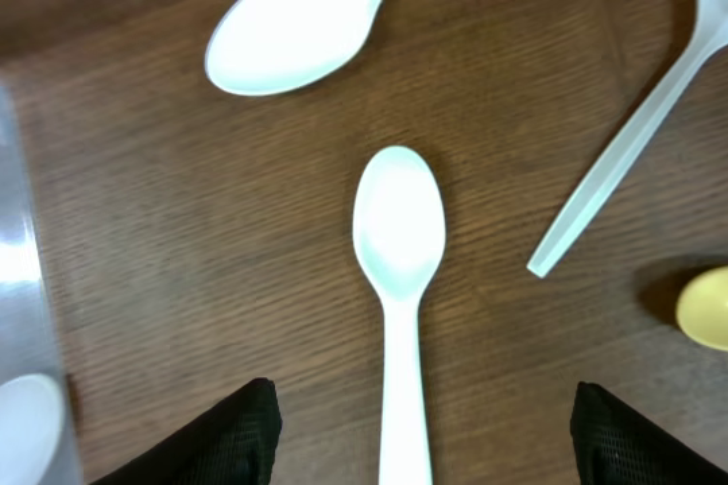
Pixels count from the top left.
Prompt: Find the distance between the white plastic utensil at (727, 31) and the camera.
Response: 15.4 centimetres

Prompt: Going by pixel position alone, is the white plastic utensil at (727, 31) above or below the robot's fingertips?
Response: Above

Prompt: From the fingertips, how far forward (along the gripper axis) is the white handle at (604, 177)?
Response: 8.7 centimetres

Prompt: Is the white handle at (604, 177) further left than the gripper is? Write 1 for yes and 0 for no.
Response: 0

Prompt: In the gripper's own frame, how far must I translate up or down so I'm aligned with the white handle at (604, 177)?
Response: Up: 2.5 centimetres

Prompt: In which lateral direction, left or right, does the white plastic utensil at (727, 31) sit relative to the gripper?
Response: Right

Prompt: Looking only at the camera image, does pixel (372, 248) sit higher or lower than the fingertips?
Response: Higher

